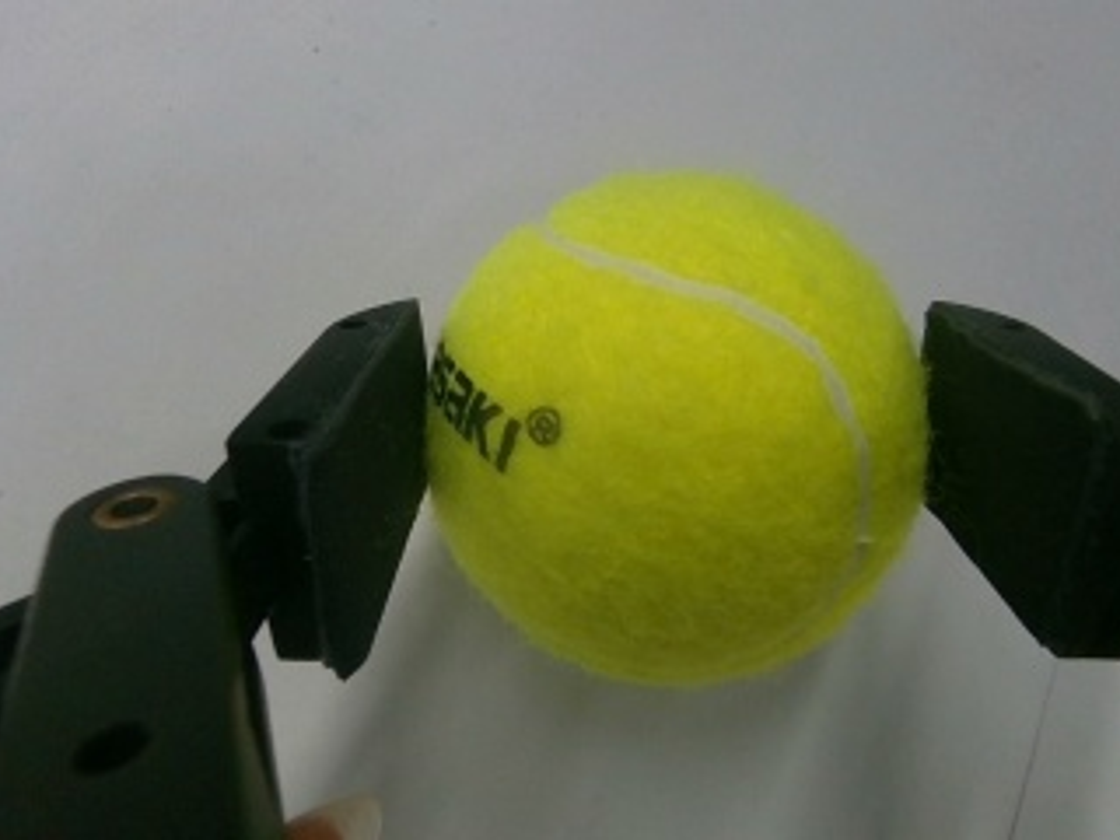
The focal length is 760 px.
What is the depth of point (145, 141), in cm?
14.8
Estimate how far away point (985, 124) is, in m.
0.185
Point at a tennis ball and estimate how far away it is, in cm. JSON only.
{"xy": [677, 411], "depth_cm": 6.7}
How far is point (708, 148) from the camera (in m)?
0.169
